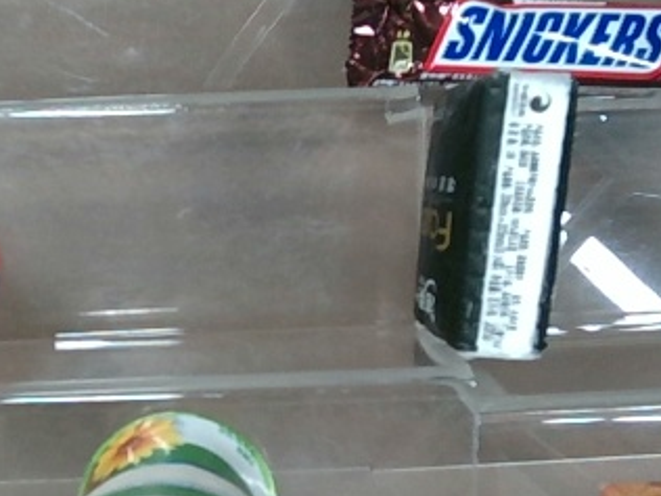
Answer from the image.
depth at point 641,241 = 36.9 cm
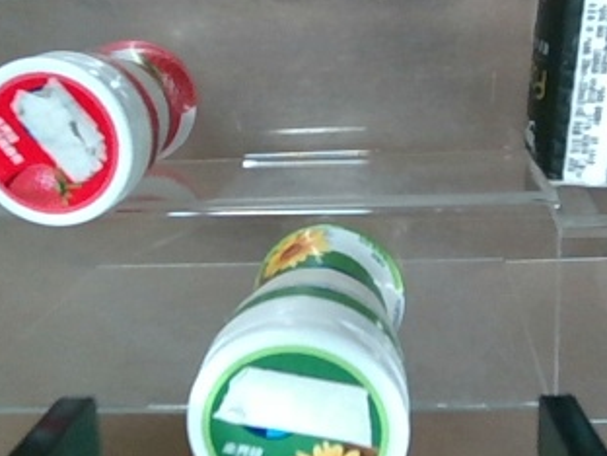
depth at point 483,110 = 38.3 cm
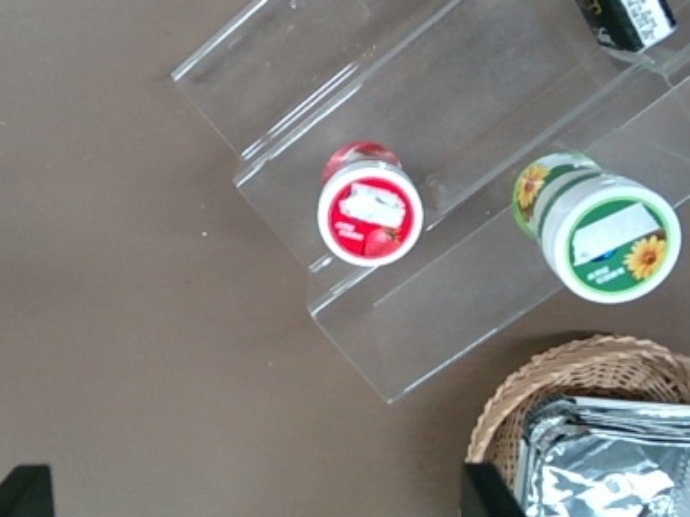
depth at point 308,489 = 62.2 cm
